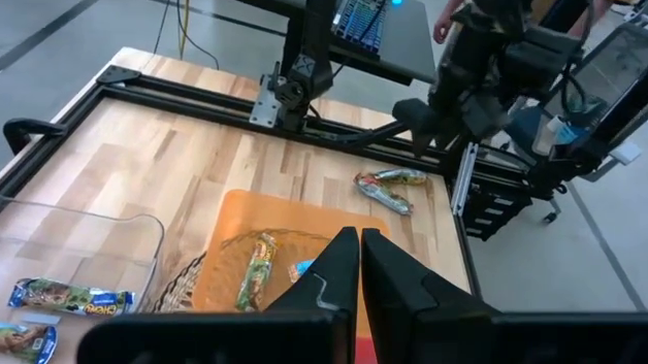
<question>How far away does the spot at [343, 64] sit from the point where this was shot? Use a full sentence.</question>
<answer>From the viewpoint of this photo, the spot at [343, 64] is 0.918 m away.</answer>
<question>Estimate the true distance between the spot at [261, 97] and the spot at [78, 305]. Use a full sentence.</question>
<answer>The actual distance between the spot at [261, 97] and the spot at [78, 305] is close to 0.497 m.</answer>
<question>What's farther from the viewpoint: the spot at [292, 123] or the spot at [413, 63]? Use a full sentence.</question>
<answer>In terms of distance to the camera, between the spot at [292, 123] and the spot at [413, 63] the larger belongs to the spot at [413, 63].</answer>
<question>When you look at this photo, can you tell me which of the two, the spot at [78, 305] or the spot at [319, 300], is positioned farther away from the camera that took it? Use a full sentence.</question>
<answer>Of the spot at [78, 305] and the spot at [319, 300], the one sitting further away is the spot at [78, 305].</answer>
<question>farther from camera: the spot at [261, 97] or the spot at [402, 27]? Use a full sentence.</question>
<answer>Of the spot at [261, 97] and the spot at [402, 27], the one sitting further away is the spot at [402, 27].</answer>
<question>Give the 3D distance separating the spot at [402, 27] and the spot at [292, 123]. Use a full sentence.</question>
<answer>The distance of the spot at [402, 27] from the spot at [292, 123] is about 0.631 m.</answer>
